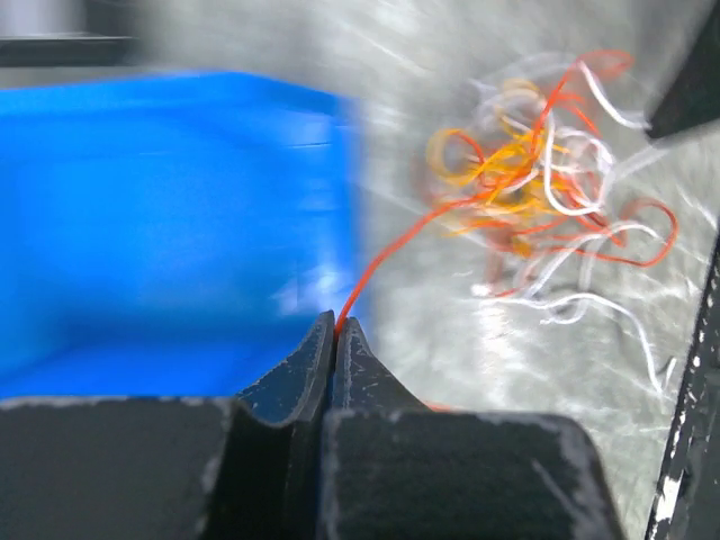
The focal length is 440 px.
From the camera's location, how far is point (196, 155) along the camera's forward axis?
27.7 cm

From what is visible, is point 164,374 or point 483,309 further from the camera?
point 483,309

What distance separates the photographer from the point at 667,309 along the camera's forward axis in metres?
0.271

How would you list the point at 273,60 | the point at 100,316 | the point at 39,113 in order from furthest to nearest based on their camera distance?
the point at 100,316, the point at 273,60, the point at 39,113

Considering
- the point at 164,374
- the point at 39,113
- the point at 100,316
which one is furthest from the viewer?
the point at 100,316

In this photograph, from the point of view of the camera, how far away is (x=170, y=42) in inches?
10.70

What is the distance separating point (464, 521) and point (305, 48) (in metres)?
0.285

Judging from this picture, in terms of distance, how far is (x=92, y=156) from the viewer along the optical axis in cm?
28.0

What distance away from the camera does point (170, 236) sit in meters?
0.288

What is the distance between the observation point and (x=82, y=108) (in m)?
0.171

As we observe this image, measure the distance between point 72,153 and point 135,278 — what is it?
85 mm

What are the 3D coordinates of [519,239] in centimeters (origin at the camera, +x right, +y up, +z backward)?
(9.9, 2.1, -27.2)

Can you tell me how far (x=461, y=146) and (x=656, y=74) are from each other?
118 millimetres

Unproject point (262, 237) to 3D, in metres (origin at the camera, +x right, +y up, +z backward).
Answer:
(-0.061, 0.022, -0.283)

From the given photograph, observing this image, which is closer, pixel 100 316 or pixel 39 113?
pixel 39 113

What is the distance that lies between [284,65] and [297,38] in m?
0.018

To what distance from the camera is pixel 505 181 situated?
26.7cm

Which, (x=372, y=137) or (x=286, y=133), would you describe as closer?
(x=286, y=133)

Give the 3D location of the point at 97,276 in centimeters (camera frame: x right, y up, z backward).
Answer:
(-17.7, -0.2, -29.5)

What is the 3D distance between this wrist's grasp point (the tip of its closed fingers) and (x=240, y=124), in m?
0.117

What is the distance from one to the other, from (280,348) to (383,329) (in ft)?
0.218

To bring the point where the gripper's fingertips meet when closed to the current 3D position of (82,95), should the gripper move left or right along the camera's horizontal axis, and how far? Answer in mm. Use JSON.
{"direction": "left", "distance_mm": 102}

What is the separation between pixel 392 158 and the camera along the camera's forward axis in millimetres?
271

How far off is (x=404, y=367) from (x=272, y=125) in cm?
16.9

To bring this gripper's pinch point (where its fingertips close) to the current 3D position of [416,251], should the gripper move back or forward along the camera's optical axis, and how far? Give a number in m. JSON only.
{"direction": "forward", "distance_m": 0.129}

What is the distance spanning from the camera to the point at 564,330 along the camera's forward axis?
0.278 meters

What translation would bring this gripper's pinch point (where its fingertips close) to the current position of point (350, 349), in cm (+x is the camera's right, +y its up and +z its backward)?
(0.4, -0.1, 4.0)
